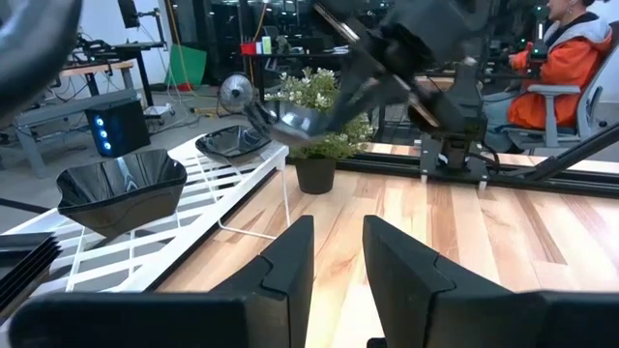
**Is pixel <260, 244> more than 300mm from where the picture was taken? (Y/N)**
Y.

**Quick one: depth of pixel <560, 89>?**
1767mm.

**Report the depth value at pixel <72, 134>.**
3528mm.

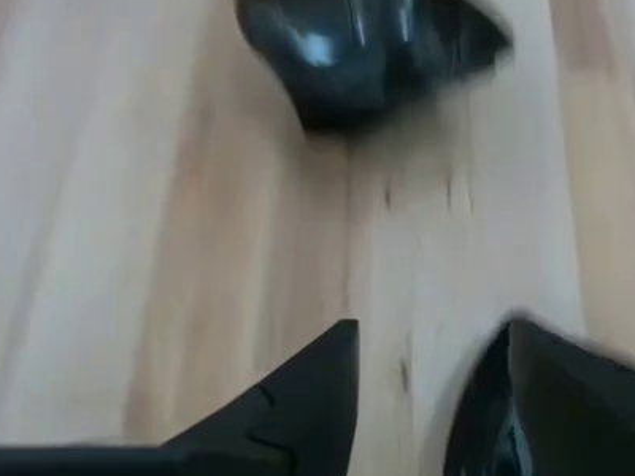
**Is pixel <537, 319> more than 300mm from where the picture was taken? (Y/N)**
N.

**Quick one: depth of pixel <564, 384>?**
75mm.

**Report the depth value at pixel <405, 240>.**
215mm.

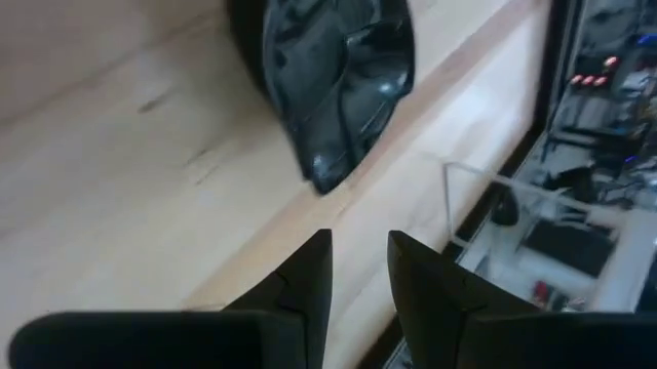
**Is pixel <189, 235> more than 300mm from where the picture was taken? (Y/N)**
N.

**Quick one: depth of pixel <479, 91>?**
329mm.

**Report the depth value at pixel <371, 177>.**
241mm.

